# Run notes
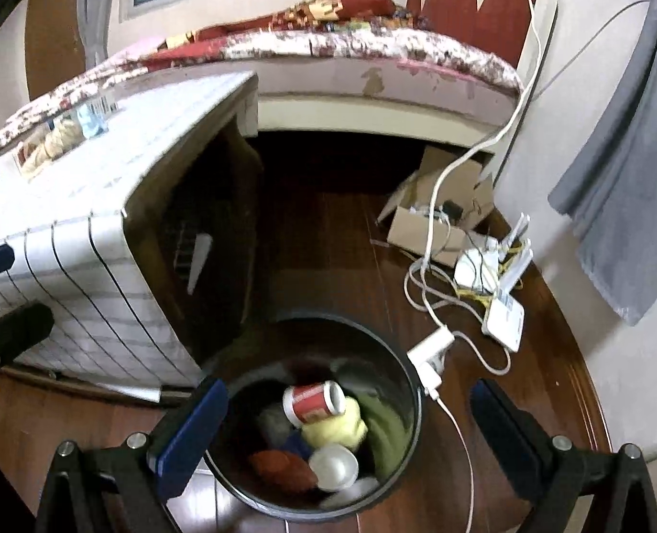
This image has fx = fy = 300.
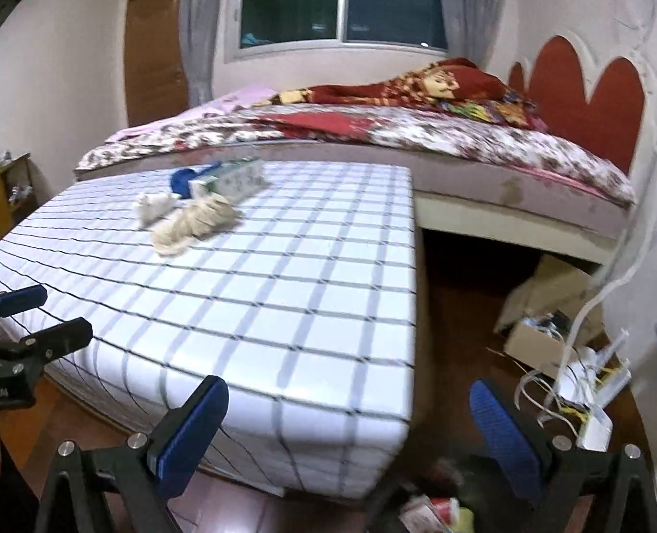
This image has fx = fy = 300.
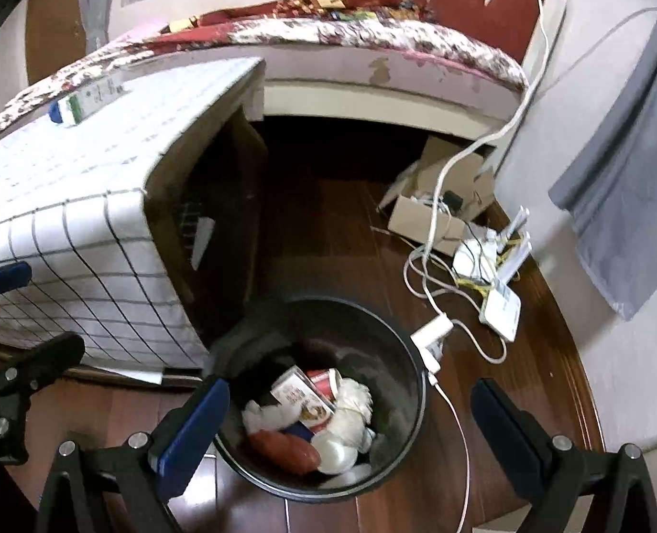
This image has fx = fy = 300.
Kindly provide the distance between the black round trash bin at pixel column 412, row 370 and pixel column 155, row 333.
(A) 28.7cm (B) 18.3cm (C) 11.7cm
A
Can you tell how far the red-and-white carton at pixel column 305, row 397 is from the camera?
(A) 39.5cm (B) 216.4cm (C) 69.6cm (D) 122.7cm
A
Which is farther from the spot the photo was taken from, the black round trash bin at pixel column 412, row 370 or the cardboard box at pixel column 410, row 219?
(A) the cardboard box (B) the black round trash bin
A
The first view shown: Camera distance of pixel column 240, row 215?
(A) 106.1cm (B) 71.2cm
B
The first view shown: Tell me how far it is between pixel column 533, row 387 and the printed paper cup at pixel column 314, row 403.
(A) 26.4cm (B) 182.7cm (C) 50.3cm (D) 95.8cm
C
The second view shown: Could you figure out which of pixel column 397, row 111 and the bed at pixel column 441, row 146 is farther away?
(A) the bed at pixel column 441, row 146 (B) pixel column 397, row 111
B
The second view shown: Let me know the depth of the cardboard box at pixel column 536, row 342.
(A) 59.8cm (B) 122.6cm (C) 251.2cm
A
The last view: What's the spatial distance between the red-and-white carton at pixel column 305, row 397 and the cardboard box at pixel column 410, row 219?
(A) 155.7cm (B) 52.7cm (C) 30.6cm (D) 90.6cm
B
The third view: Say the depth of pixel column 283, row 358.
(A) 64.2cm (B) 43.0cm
B
